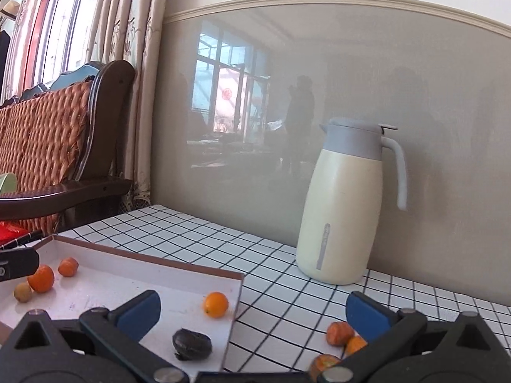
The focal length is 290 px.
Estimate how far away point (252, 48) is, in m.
0.574
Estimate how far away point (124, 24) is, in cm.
64.3
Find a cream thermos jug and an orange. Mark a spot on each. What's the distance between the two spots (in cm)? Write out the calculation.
Cream thermos jug: at (343, 199), depth ~ 42.5 cm
Orange: at (215, 303), depth ~ 34.4 cm
Gap in the image plane ~ 23.0 cm
Depth gap = 42.5 - 34.4 = 8.1 cm
Distance = sqrt(gap in the image plane**2 + depth gap**2) = sqrt(23.0**2 + 8.1**2) = 24.4 cm
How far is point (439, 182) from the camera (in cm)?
46.1
